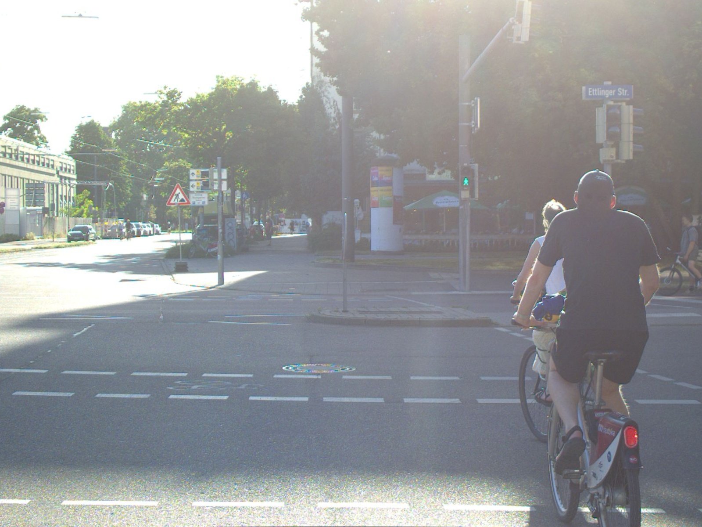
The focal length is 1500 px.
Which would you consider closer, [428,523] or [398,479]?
[428,523]

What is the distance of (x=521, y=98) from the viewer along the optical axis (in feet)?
135

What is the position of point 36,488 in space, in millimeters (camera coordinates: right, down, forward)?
(-1843, 1305, 8784)

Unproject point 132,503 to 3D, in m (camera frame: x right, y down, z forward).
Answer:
(-1.21, 1.33, 8.34)

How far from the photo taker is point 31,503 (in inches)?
326

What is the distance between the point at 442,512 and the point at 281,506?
0.88m

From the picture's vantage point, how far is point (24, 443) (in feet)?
34.3

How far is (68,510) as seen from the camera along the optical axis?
8.07m

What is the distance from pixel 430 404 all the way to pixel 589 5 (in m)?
29.4

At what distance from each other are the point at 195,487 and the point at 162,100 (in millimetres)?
67483

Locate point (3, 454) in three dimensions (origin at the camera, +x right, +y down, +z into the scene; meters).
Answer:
(-2.29, 1.25, 9.89)

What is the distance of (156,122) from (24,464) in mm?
66972

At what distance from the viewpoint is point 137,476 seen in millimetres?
9215

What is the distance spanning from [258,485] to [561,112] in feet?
109

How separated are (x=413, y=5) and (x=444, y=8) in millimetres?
3858

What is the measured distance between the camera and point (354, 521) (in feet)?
26.0

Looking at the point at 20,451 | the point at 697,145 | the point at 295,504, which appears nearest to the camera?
the point at 295,504

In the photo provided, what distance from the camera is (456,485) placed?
357 inches

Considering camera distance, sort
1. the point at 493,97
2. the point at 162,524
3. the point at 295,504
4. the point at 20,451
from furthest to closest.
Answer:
the point at 493,97
the point at 20,451
the point at 295,504
the point at 162,524

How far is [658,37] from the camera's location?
130ft

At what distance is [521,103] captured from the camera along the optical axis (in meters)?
41.2

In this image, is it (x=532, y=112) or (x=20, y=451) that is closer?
(x=20, y=451)

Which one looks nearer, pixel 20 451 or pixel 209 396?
pixel 20 451
